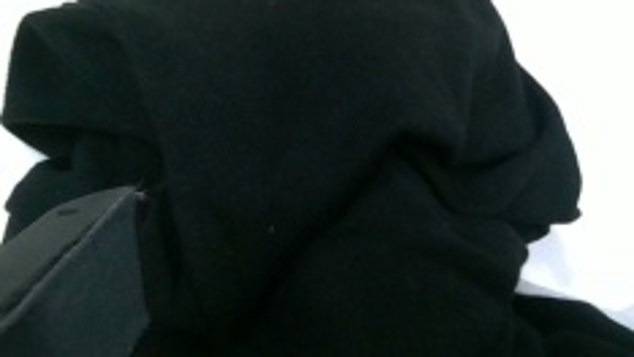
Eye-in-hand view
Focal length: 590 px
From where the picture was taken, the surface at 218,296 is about 4 inches away.
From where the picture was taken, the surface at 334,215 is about 4 inches away.
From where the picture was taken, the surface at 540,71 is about 8 inches away.
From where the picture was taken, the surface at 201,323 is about 4 inches away.
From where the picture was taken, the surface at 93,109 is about 5 inches away.
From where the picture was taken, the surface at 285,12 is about 5 inches away.
